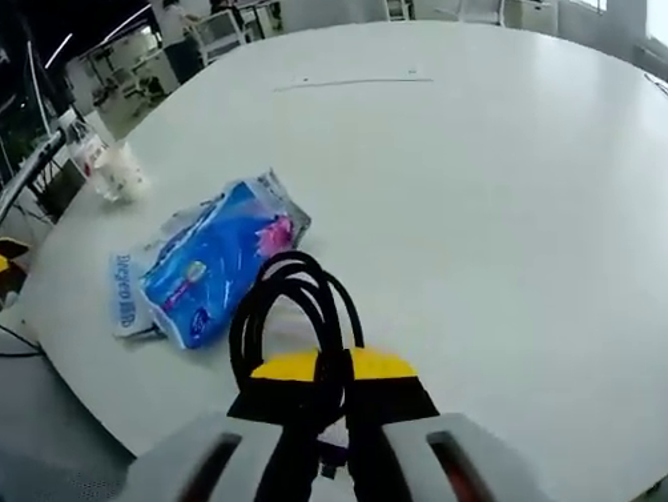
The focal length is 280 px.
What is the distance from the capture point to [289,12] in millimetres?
848

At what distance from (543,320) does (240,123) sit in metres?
0.466

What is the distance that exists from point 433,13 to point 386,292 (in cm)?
303.4

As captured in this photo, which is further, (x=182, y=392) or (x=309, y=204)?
(x=309, y=204)

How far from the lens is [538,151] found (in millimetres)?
249

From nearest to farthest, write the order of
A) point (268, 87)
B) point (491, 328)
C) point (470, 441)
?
1. point (470, 441)
2. point (491, 328)
3. point (268, 87)

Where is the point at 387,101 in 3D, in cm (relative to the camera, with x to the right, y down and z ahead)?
(7.8, -20.9, 35.4)

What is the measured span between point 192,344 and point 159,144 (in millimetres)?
447

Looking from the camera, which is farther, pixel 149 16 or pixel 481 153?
pixel 149 16

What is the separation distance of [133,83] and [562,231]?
5213mm

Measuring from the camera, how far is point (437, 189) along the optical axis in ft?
0.801

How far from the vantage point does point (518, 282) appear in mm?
178

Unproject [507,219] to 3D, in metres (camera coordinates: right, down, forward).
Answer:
(0.151, -0.024, 0.211)

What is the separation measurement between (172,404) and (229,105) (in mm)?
503

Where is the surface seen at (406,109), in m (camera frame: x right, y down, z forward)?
(0.099, -0.186, 0.334)

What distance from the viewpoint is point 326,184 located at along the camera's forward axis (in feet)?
0.903

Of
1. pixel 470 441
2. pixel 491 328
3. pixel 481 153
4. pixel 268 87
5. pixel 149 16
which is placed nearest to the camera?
pixel 470 441

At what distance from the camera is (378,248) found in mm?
222

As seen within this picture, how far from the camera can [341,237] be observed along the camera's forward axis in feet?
0.771

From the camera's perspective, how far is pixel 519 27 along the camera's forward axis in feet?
5.647

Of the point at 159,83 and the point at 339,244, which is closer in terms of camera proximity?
the point at 339,244

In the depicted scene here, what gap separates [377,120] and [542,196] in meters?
0.219

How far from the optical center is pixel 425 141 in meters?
0.288
